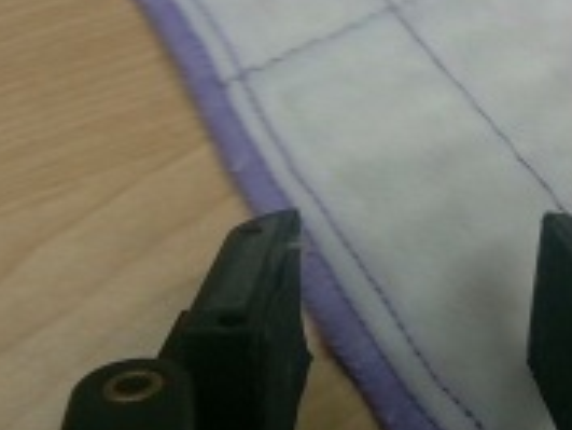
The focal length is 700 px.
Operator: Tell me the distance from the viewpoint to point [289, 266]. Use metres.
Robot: 0.091
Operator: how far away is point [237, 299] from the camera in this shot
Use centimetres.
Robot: 7.9
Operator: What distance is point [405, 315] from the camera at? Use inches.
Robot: 4.6
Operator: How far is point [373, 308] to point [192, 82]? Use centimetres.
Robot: 6.1
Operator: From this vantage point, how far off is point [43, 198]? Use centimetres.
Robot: 13.5
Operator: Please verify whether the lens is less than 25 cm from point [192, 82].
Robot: yes
